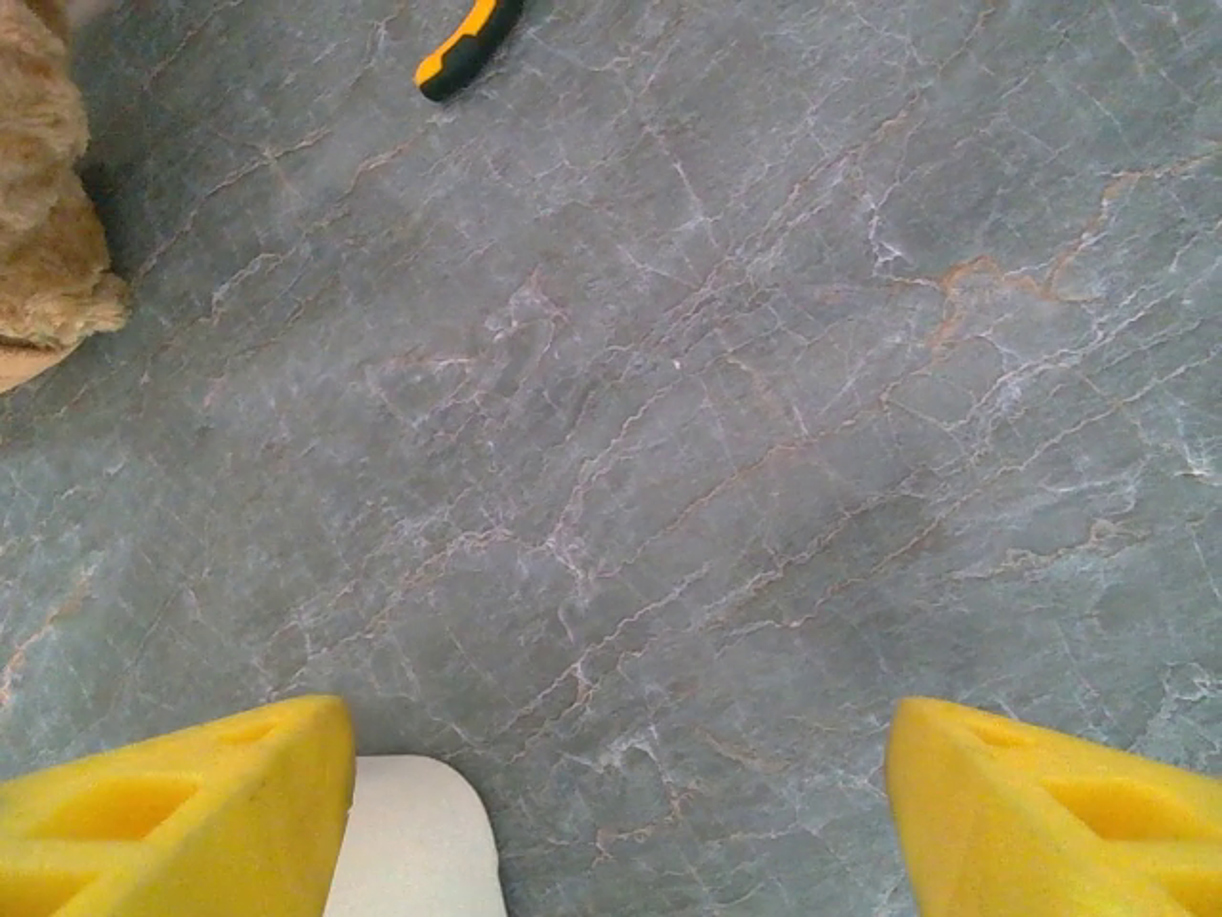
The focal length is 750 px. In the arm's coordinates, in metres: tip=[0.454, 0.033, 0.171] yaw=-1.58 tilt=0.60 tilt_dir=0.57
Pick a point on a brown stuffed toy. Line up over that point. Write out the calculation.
Brown stuffed toy: at (62, 295)
Where the gripper would land: (790, 583)
Gap right in the picture ≈ -0.277 m
Gap up in the picture ≈ 0.107 m
Picture right, in the arm's axes = (cos(yaw), sin(yaw)) = (cos(-1.58), sin(-1.58)) = (-0.009, -1.000)
Picture up, in the arm's axes = (-sin(yaw), cos(yaw)) = (1.000, -0.009)
Move = gap right × picture right + gap up × picture up = -0.277 × (-0.009, -1.000) + 0.107 × (1.000, -0.009) = (0.109, 0.276) m
New position = tip + move = (0.454, 0.033) + (0.109, 0.276) = (0.563, 0.309) m
Distance to move = √(0.109² + 0.276²) = 0.297 m
Lined up before moving (within 0.02 m)? 0.297 ≥ 0.02, so no
